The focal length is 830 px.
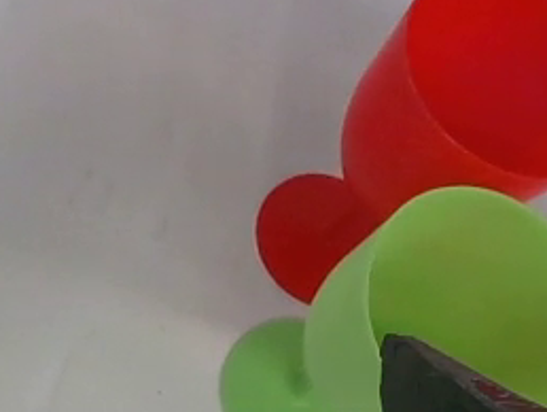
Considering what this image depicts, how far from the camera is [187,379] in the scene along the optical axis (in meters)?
0.40

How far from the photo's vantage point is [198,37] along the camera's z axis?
47.0 cm

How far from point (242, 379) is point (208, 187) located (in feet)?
0.33

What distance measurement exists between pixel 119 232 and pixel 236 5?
159 millimetres

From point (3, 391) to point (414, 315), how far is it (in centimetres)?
18.6

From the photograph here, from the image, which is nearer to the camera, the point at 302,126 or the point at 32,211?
the point at 32,211

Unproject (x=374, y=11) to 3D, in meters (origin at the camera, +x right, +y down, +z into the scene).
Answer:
(0.058, -0.115, 0.517)

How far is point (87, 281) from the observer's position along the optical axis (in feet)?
1.30

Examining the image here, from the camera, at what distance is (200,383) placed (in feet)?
1.30

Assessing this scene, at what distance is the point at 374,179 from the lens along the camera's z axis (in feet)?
1.06

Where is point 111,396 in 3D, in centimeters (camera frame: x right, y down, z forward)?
(-7.6, 9.0, 37.9)

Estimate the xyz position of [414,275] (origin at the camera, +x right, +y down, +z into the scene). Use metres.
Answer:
(0.051, 0.026, 0.314)

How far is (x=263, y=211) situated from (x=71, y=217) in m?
0.10

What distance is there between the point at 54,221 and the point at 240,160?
4.22 inches

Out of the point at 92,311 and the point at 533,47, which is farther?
the point at 92,311

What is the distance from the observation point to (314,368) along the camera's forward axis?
288 millimetres

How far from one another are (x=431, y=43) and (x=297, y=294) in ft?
0.50

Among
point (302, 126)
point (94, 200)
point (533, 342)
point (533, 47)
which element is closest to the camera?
point (533, 342)

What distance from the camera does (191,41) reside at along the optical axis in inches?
18.39

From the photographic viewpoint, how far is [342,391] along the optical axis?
27.3 cm

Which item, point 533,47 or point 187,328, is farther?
point 187,328

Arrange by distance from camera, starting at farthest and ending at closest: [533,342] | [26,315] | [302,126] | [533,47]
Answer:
[302,126] > [26,315] > [533,47] > [533,342]

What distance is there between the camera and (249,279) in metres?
0.42
